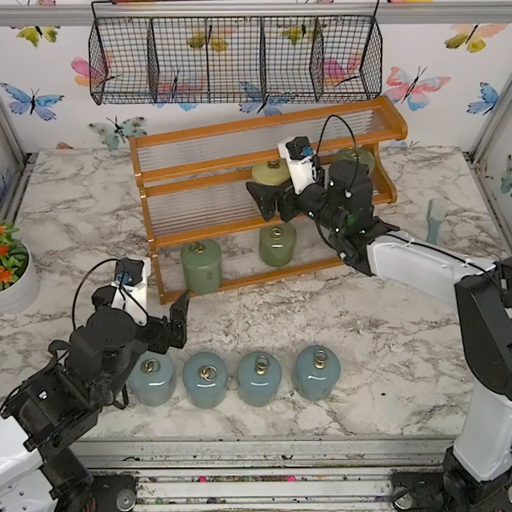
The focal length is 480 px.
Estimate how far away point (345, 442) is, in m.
0.83
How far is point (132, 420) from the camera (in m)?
0.84
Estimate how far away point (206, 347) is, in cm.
92.0
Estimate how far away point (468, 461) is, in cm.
64.3
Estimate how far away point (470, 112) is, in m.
1.17
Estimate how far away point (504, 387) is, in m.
0.51
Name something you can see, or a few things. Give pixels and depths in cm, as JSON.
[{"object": "green canister", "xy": [201, 257], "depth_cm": 92.3}, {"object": "small green canister", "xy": [277, 251], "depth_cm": 97.8}, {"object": "aluminium base rail", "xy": [247, 483], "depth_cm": 77.8}]
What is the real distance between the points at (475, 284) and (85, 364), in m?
0.43
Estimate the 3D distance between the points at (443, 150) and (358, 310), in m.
0.54
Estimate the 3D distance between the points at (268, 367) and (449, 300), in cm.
34.4
